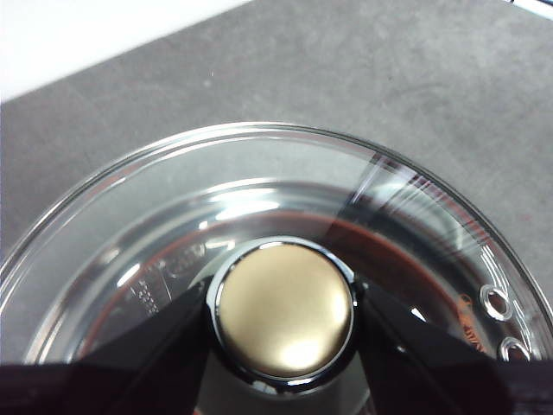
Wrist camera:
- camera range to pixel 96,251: 0.177 metres.
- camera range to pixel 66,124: 0.472 metres.
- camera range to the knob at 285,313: 0.105 metres.
